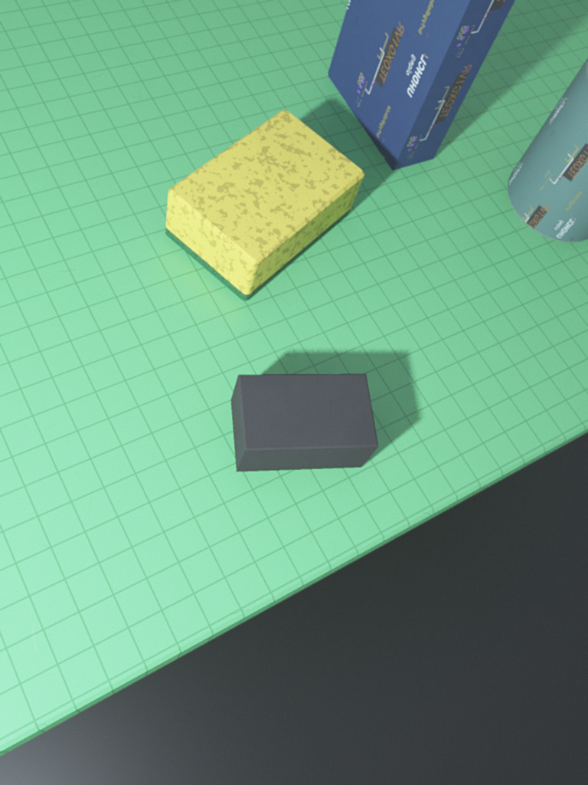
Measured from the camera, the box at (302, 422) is 36.7 centimetres away.
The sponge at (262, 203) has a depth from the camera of 41.4 centimetres.
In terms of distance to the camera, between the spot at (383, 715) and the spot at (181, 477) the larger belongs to the spot at (383, 715).
